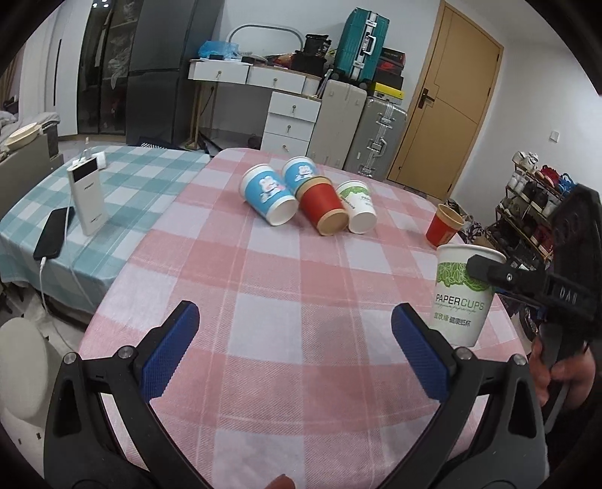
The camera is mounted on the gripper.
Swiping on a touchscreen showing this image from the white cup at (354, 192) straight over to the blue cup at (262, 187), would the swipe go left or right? left
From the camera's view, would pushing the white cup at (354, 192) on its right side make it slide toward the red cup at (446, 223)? no
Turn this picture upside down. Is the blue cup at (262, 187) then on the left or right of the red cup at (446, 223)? right
